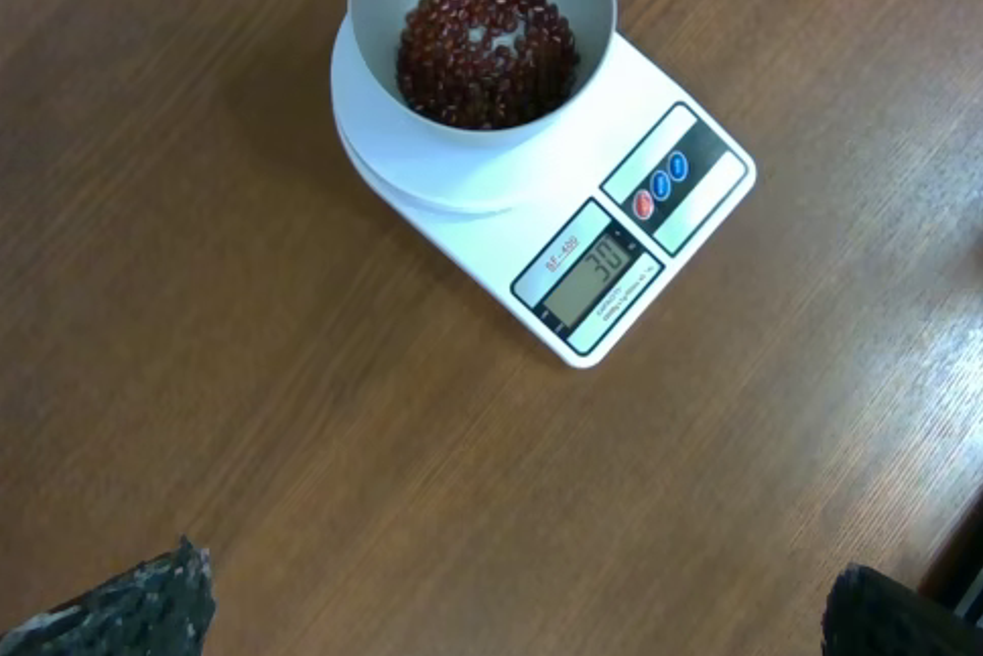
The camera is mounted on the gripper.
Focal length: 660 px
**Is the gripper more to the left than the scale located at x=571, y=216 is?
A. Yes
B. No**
A. Yes

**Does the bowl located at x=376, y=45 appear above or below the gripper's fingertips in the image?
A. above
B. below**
A. above

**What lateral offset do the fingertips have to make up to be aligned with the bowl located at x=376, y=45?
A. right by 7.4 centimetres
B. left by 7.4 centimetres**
B. left by 7.4 centimetres

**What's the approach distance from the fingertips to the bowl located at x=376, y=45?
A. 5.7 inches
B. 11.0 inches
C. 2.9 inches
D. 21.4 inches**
B. 11.0 inches

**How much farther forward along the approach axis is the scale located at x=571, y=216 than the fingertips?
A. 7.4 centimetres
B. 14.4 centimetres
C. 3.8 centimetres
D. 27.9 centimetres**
D. 27.9 centimetres

